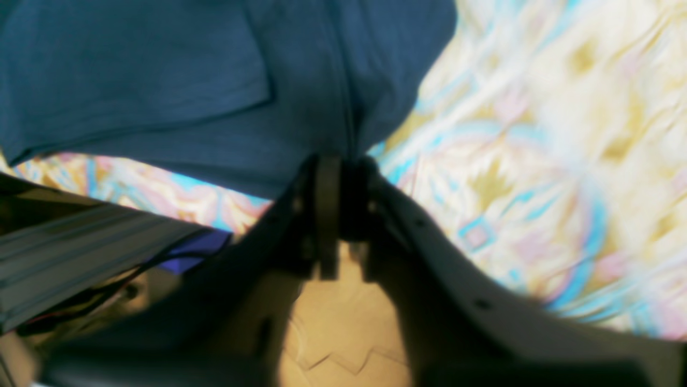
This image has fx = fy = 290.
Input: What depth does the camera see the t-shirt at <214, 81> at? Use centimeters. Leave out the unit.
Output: 12.6
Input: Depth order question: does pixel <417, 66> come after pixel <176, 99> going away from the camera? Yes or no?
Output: No
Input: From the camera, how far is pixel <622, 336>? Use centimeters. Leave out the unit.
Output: 11.5
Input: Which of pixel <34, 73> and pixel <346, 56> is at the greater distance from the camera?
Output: pixel <34, 73>
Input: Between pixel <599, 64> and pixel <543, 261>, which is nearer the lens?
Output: pixel <599, 64>
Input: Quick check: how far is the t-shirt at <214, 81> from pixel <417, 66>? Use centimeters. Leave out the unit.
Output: 8.5
